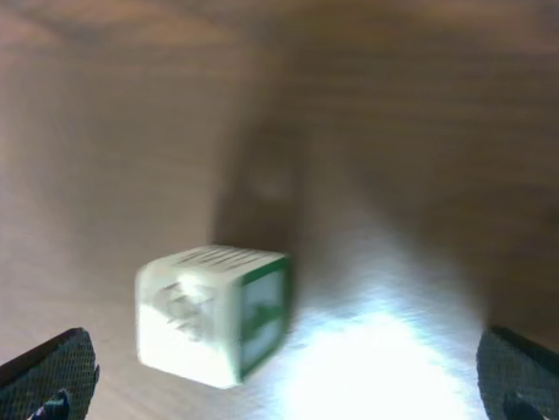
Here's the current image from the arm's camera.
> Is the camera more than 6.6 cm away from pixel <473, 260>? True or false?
true
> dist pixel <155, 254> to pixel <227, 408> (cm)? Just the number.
6.0
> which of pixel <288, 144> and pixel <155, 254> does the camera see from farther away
pixel <155, 254>
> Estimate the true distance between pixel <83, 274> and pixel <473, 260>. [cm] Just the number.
14.7
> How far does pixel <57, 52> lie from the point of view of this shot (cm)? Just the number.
16.1
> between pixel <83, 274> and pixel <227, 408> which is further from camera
pixel <83, 274>
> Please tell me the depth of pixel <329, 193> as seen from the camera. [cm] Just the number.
11.5
